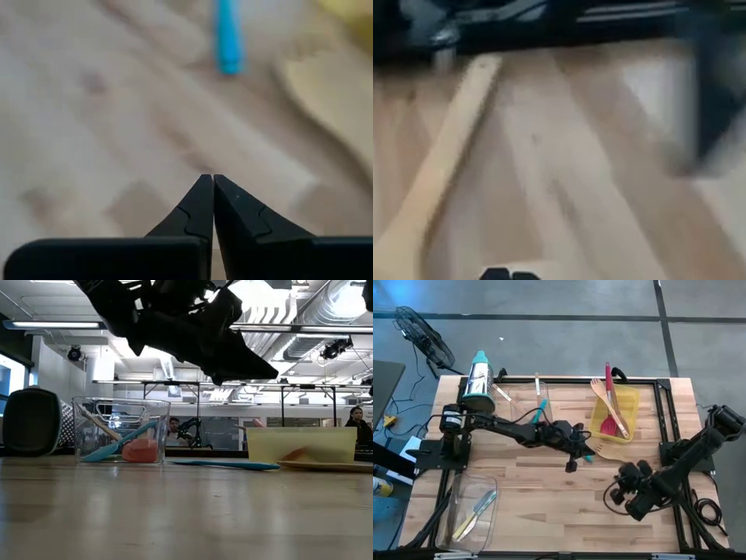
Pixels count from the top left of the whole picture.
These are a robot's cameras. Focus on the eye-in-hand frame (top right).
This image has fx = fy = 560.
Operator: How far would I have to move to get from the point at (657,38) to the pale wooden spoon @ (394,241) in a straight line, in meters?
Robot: That's roughly 0.289 meters.
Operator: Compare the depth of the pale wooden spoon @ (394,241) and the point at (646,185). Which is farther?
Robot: The point at (646,185), it's more distant.
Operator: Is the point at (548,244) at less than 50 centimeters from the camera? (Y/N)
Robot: Y
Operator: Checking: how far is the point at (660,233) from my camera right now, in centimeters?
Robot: 30.3 centimeters, roughly.
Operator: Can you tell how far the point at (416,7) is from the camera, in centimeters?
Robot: 42.6 centimeters from the camera.
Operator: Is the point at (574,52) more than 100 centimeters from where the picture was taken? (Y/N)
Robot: N
